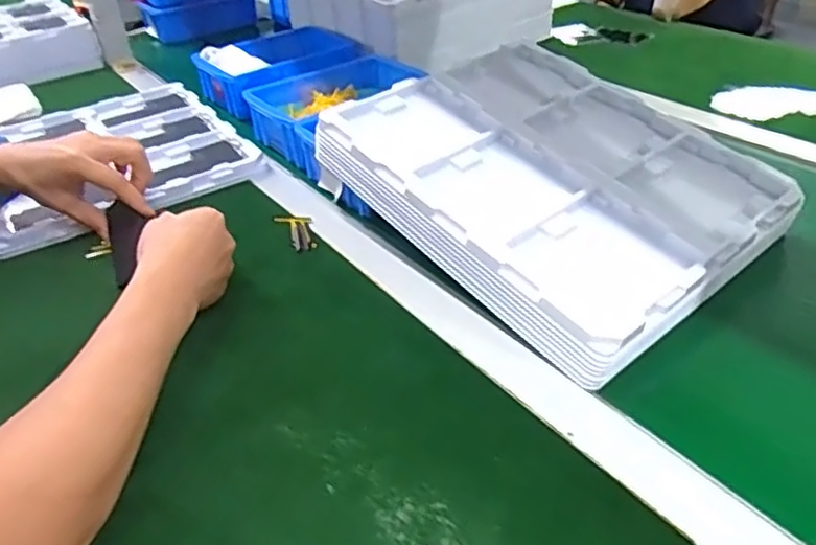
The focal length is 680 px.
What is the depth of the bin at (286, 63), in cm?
95.0
